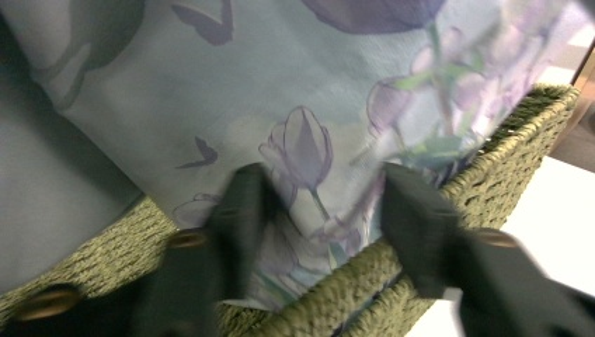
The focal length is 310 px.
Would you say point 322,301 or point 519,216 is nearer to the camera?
point 322,301

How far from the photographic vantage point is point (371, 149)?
10.3cm

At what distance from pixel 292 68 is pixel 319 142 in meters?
0.03

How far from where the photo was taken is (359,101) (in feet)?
0.33

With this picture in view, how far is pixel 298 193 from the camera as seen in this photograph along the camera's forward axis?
3.92 inches

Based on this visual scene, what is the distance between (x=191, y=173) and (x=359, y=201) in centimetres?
6.2

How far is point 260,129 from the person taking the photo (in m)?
0.10

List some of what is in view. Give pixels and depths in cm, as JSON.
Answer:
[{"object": "cloth", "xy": [281, 84], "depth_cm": 10.0}]

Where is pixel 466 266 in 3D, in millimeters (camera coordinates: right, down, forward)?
(35, 20, 63)

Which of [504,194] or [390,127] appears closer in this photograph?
[390,127]

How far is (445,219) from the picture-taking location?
0.218ft

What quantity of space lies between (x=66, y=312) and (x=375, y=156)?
87 millimetres

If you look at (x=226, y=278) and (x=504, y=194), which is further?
(x=504, y=194)

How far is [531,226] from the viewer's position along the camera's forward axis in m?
0.25

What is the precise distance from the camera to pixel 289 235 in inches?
3.77

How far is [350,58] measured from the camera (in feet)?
0.32

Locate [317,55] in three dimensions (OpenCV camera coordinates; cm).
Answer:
(0.7, -3.6, 9.7)

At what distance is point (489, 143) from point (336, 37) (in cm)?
9.9
